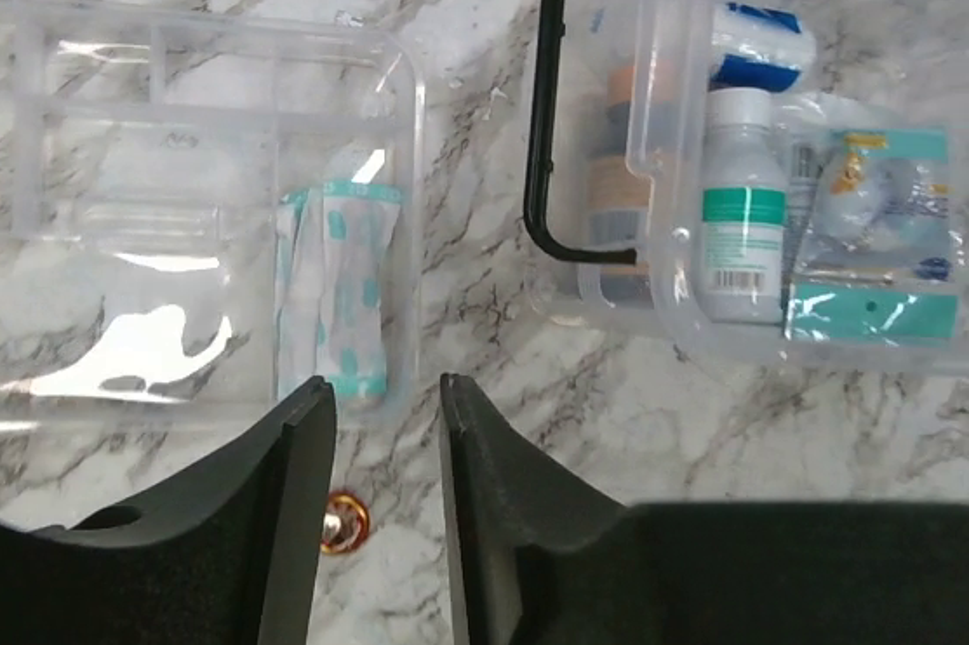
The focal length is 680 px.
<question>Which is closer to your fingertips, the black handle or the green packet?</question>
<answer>black handle</answer>
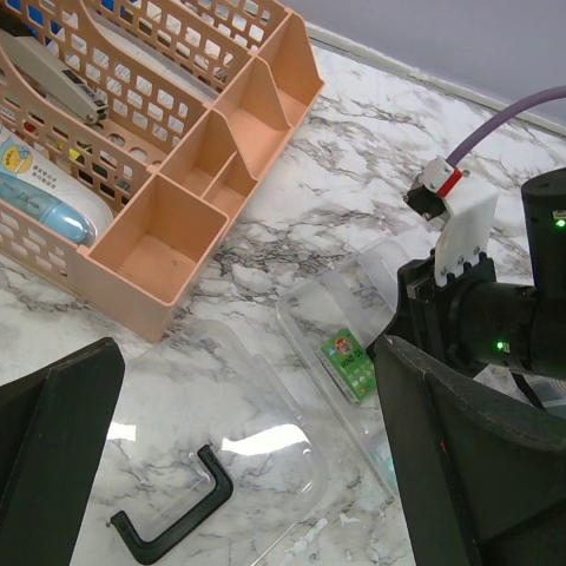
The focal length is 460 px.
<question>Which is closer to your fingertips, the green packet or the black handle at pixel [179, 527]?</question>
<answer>black handle</answer>
